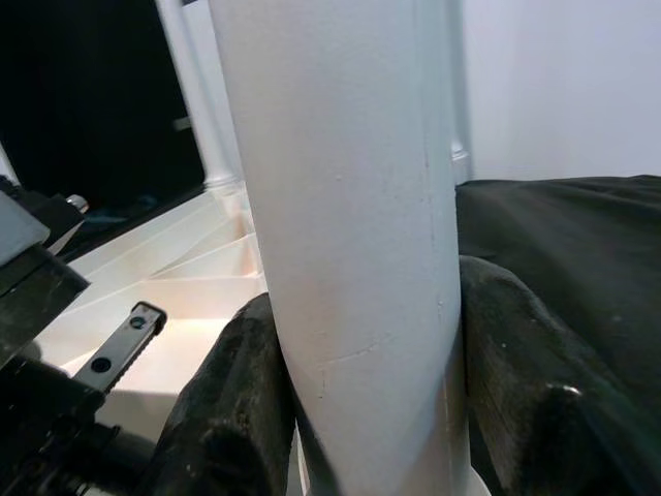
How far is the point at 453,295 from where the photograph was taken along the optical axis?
7.0 cm

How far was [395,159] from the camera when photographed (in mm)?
60

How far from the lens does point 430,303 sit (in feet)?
0.219

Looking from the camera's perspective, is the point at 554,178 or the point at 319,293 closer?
the point at 319,293

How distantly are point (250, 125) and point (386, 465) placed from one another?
2.35 inches

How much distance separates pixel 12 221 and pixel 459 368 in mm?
93

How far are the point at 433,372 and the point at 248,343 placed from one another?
3.1 centimetres

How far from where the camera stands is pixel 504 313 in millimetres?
63

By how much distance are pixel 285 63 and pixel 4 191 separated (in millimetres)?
76

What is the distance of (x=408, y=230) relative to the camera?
0.205ft

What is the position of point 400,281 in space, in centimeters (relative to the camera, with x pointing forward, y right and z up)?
(6.4, 1.0, -0.6)

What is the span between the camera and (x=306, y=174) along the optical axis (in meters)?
0.060

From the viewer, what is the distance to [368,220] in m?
0.061

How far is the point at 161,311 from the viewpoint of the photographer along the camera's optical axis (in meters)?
0.153

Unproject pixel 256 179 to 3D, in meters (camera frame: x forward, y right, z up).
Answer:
(0.063, -0.011, 0.010)

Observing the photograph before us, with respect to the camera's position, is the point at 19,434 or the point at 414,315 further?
the point at 19,434

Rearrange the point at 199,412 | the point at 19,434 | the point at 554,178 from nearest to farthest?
the point at 199,412 → the point at 19,434 → the point at 554,178

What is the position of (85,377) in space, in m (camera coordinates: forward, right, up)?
(0.125, -0.074, -0.040)

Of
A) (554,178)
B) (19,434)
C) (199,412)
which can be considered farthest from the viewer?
(554,178)

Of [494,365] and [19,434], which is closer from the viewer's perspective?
[494,365]

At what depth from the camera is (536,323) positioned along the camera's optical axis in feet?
0.201

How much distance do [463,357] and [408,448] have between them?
0.018 m
